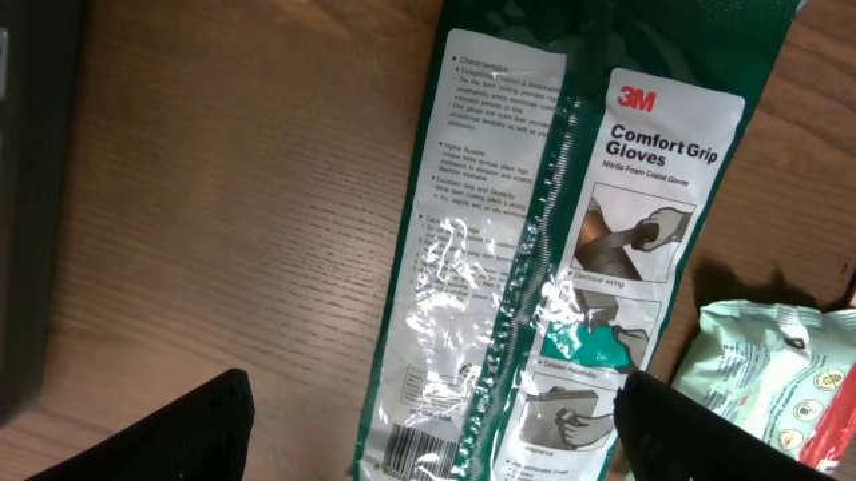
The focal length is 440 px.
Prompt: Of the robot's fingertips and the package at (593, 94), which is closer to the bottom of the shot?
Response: the robot's fingertips

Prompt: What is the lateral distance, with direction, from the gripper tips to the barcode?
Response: left: 0.5 cm

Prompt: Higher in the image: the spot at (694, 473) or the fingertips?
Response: the fingertips

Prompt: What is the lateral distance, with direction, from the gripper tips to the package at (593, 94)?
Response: right: 6.7 cm

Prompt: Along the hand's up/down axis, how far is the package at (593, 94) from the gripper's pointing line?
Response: up: 4.8 cm

